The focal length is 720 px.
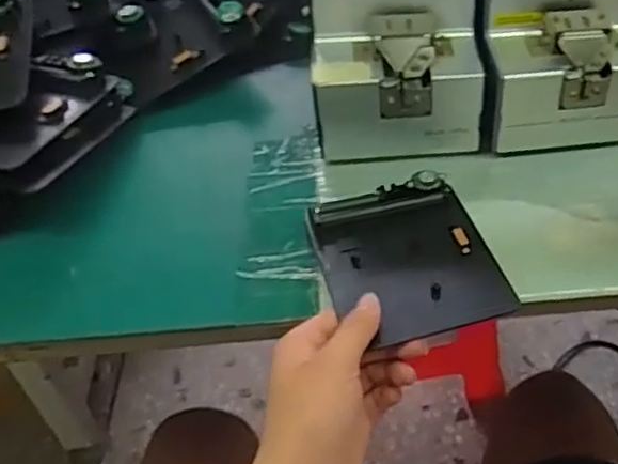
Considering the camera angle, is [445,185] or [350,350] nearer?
[350,350]

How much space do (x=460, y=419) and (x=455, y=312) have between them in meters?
0.826

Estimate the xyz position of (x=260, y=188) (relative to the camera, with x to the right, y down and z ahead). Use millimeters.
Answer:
(-32, -34, 558)

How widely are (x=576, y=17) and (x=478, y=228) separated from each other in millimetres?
175

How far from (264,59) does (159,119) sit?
11.3cm

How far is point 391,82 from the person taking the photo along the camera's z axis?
51.3cm

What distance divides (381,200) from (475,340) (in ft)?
2.357

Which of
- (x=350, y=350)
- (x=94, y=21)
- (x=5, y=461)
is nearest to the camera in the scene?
(x=350, y=350)

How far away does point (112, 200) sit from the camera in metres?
0.576

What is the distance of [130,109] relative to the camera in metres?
0.623

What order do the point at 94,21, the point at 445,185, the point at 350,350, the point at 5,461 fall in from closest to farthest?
the point at 350,350, the point at 445,185, the point at 94,21, the point at 5,461

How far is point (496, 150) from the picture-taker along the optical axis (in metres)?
0.550

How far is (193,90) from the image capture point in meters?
0.666

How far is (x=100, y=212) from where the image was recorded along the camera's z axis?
568mm

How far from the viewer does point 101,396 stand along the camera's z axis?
137.4cm

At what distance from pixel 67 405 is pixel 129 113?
684 millimetres

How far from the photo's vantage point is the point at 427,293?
1.518ft

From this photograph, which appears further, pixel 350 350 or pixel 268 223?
pixel 268 223

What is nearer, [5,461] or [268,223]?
[268,223]

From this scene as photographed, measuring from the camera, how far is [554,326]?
1319 mm

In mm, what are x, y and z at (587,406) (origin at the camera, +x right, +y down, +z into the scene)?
(282, 177, 711)

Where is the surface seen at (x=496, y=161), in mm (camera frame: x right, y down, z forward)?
(150, -55, 559)

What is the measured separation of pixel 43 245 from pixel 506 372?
0.904 meters
